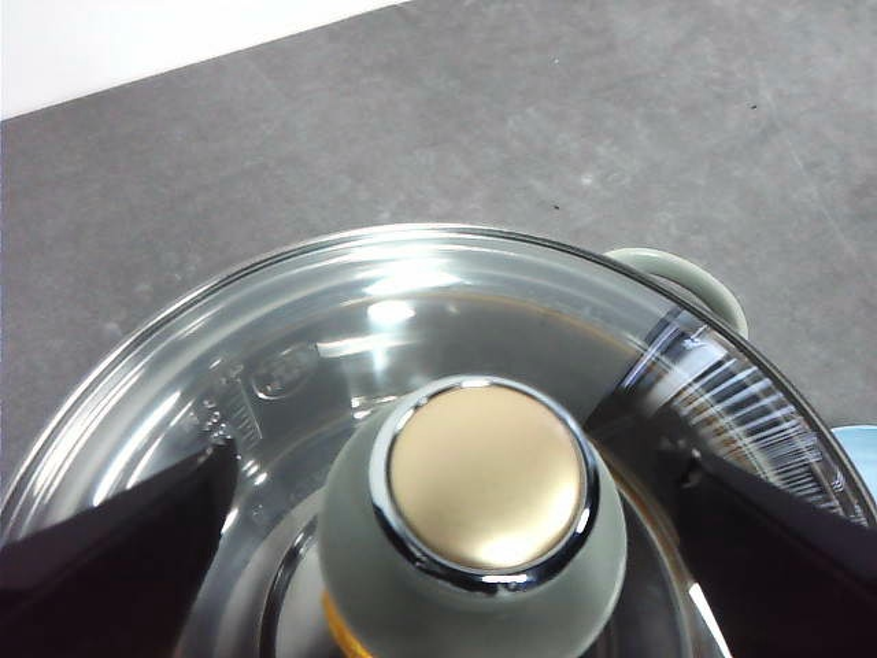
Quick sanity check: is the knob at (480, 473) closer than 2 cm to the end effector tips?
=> yes
